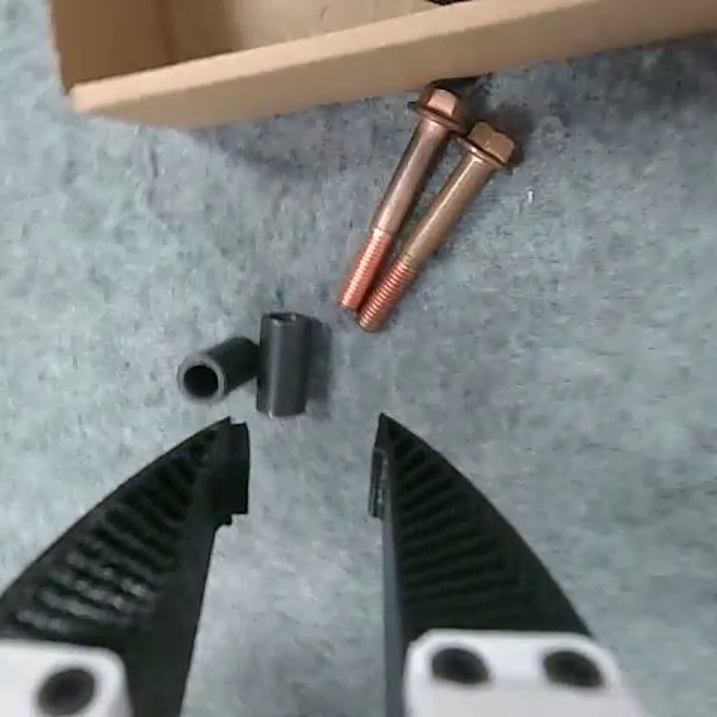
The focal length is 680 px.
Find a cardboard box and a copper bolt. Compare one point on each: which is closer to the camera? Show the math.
Cardboard box: at (177, 38), depth ≈ 22.4 cm
Copper bolt: at (489, 150), depth ≈ 19.5 cm
Comparison: 19.5 < 22.4
Answer: copper bolt
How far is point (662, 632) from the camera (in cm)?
22.1
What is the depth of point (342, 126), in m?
0.21
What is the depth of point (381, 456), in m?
0.13
